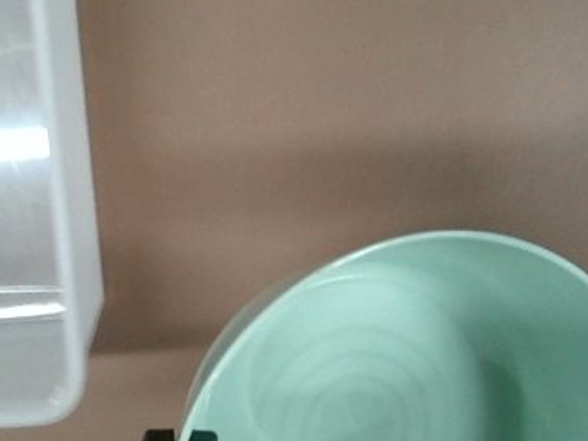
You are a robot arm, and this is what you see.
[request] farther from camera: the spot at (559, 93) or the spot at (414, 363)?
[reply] The spot at (559, 93).
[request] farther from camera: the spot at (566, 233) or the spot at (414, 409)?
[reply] The spot at (566, 233).
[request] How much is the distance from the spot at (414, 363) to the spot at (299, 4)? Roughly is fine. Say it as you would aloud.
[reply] Seven inches.
